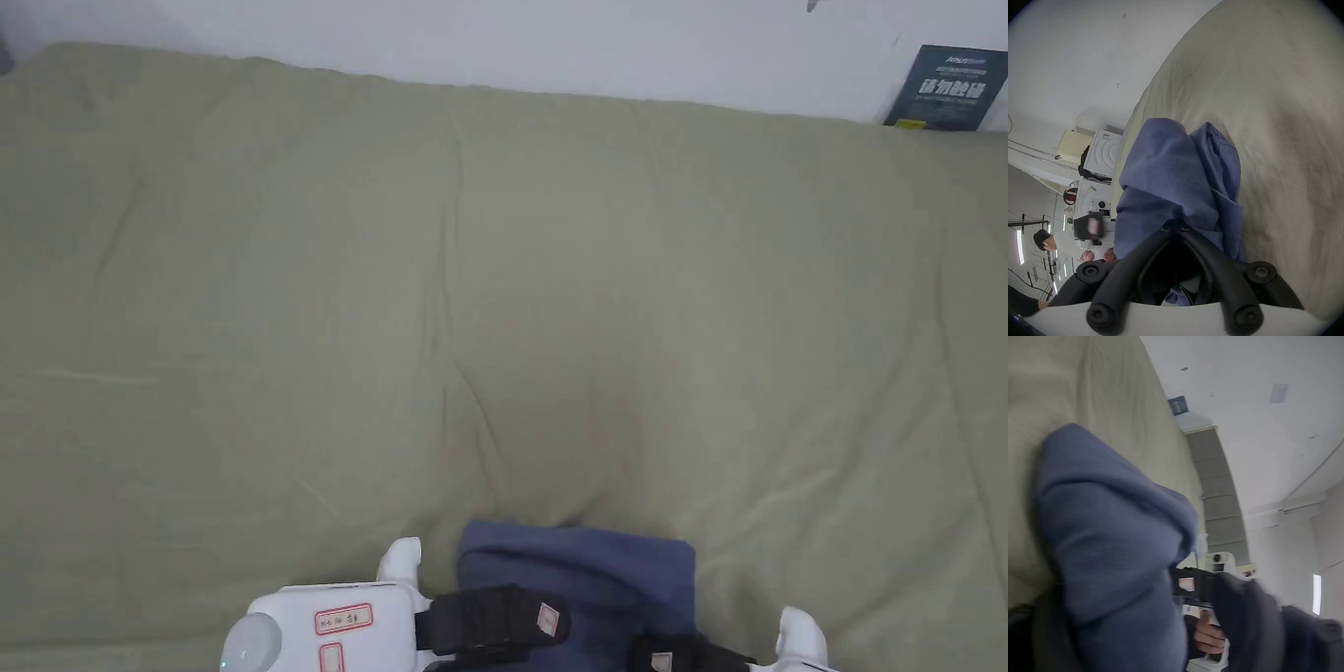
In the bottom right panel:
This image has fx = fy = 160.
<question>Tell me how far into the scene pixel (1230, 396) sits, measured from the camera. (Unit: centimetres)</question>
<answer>101.7 cm</answer>
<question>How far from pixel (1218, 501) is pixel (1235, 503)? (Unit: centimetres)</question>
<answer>12.2 cm</answer>
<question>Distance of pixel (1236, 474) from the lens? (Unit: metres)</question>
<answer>2.335 m</answer>
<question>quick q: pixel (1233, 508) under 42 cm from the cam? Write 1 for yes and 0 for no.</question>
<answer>0</answer>
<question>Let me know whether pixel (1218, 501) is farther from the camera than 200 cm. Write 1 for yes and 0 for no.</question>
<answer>0</answer>
